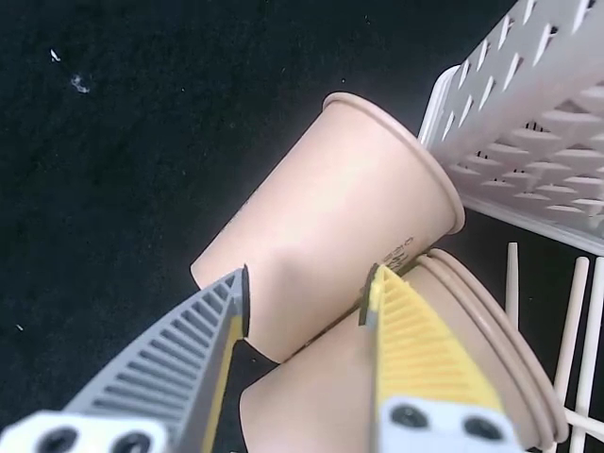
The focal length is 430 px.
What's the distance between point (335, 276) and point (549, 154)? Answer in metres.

approx. 0.084 metres

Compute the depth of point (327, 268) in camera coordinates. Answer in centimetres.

approx. 15.0 centimetres

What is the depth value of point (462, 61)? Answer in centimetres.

approx. 22.8 centimetres

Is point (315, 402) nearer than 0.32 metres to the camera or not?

yes

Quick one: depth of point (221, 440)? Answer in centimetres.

approx. 19.0 centimetres

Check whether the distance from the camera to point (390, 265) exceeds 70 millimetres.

yes

